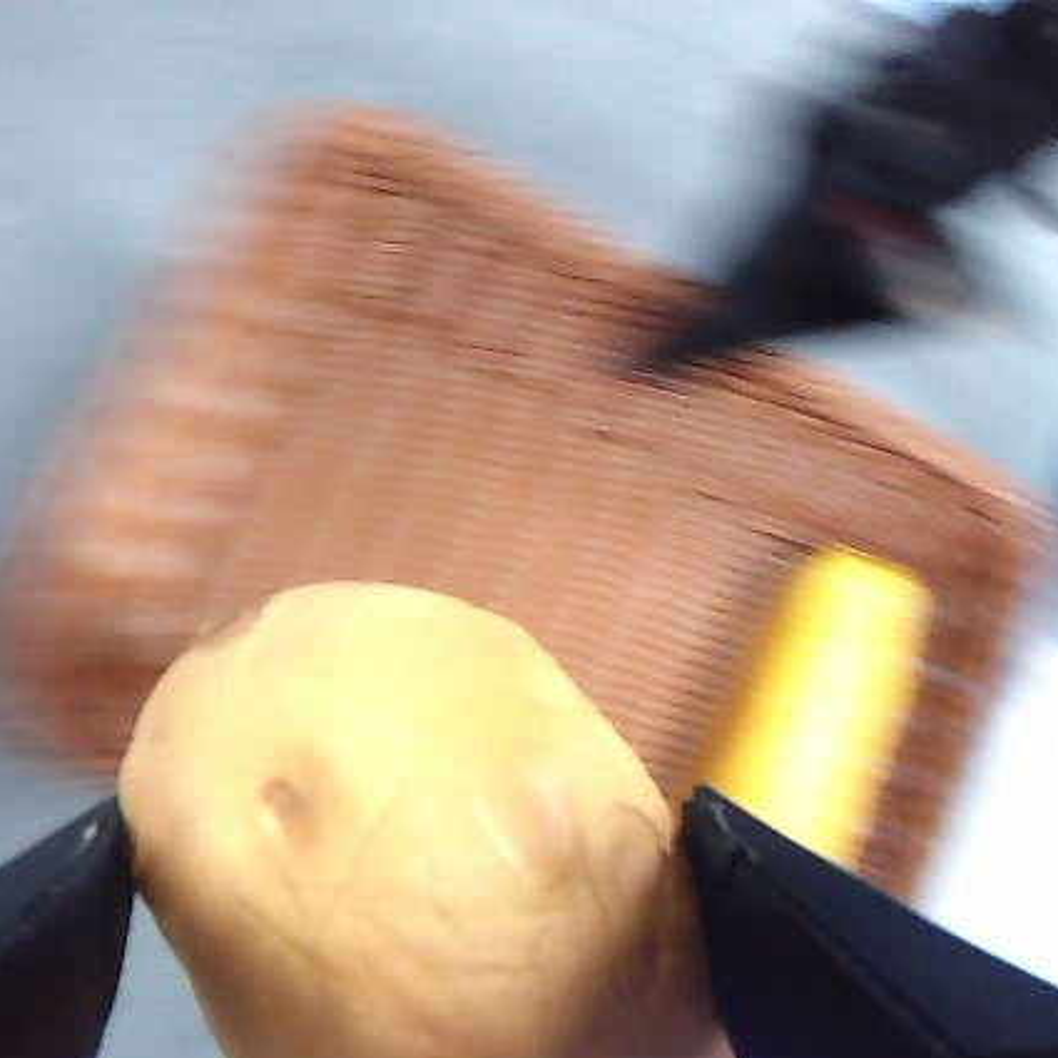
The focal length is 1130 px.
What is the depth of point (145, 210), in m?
0.556
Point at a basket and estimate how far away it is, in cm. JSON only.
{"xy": [631, 561], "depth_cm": 39.8}
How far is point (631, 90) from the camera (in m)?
0.675
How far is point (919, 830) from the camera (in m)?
0.415
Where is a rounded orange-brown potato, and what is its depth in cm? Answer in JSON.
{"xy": [419, 870], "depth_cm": 10.2}
